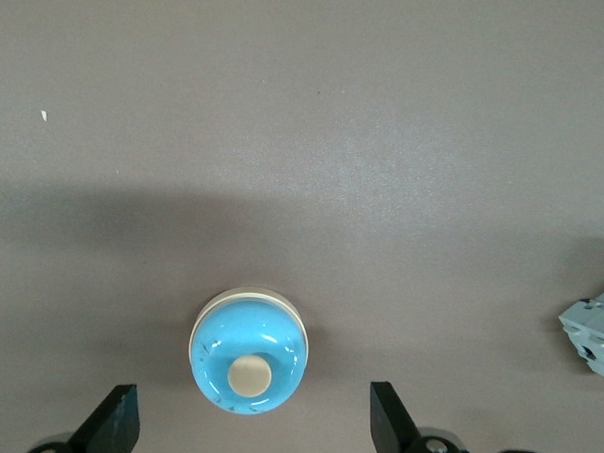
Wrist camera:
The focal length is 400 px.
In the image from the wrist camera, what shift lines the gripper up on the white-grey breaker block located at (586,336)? 7.0 inches to the right, then 0.2 inches up
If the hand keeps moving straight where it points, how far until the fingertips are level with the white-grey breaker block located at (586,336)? 1.8 inches
